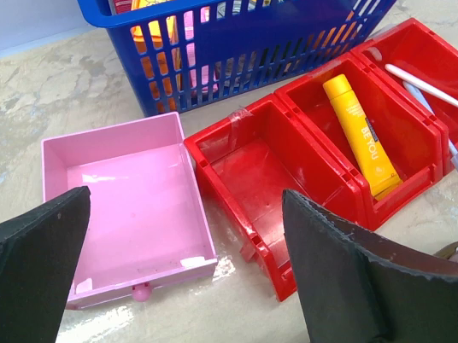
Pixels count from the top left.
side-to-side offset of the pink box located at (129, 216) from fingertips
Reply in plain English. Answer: The lateral offset of the pink box located at (129, 216) from the gripper fingertips is 7.5 cm to the left.
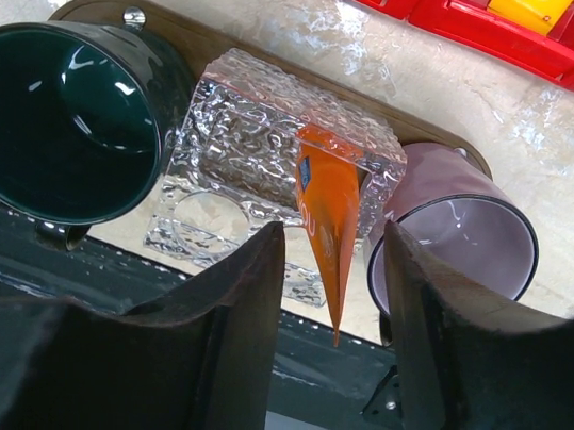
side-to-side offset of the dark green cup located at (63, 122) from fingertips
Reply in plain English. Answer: The lateral offset of the dark green cup located at (63, 122) from the gripper fingertips is 15.5 cm to the left.
